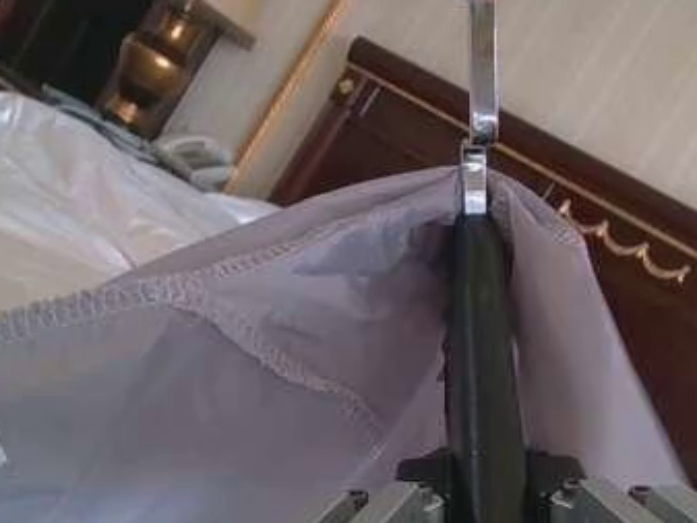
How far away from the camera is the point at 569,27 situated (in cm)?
209.6

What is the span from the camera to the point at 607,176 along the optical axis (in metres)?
1.889

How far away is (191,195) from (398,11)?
1087 mm

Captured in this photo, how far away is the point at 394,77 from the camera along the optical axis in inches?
88.87

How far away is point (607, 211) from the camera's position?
187.7 centimetres

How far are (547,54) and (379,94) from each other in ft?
1.555

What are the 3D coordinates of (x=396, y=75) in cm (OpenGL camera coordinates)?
(13.5, 51.1, -225.4)

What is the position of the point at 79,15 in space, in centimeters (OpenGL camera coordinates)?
(-110.4, 102.0, -354.4)

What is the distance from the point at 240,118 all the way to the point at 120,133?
1.366ft

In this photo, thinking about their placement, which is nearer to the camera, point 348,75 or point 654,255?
point 654,255

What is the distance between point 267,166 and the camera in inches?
98.77

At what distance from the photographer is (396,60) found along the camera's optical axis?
88.99 inches

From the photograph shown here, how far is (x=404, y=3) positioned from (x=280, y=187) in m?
0.648

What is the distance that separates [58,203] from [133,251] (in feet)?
0.434

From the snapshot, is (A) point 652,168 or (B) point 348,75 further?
(B) point 348,75

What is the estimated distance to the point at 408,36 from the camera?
2.356 meters

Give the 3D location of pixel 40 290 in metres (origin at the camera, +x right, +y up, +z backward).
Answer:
(-0.304, -0.030, -0.847)

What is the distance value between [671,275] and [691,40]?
23.68 inches

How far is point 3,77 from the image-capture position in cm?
232.9

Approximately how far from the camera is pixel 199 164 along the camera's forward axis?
233.9cm
